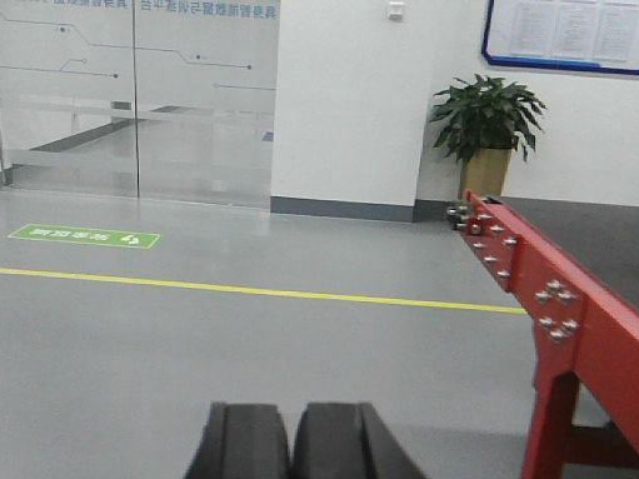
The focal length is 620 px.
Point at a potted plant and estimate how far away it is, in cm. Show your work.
Pixel: (489, 113)
Edge pixels: (444, 126), (534, 148)
Size in the image = sqrt((534 - 444)**2 + (148 - 126)**2) = 93 px
True size ~ 57.2 cm
Depth = focal length * true size / size in the image = 620 * 57.2 / 93 = 381.3 cm
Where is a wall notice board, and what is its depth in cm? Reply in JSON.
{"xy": [609, 36], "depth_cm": 385.9}
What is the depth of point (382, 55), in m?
3.775
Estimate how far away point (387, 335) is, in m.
2.375
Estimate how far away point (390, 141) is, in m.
3.933
